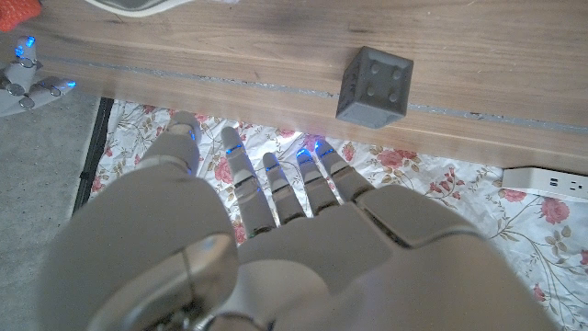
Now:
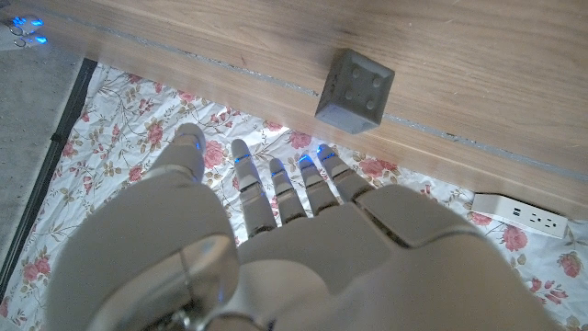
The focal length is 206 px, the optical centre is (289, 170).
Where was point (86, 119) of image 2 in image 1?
[110, 154]
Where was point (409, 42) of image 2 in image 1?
[428, 30]
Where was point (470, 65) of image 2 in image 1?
[495, 41]
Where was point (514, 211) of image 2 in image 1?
[551, 181]
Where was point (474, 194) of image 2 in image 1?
[503, 170]
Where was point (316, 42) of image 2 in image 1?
[331, 46]
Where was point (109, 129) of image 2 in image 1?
[131, 160]
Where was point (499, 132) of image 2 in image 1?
[529, 103]
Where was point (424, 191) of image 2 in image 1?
[448, 175]
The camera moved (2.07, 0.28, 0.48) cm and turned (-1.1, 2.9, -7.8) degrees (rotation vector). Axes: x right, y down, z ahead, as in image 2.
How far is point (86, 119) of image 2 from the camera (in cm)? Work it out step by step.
Match in image 1: (110, 154)
Lens distortion: small
With the camera's turn undone = (110, 154) rotated by (1.1, -2.9, 7.8) degrees = (95, 123)
Shift in x = 95 - 86 = 9 px, too small to triangulate
Depth by eye ~ 67.3 cm
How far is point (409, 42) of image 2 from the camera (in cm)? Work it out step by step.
Match in image 1: (428, 30)
Lens distortion: small, but non-square pixels can throw off triangulation
Depth by eye ~ 16.5 cm
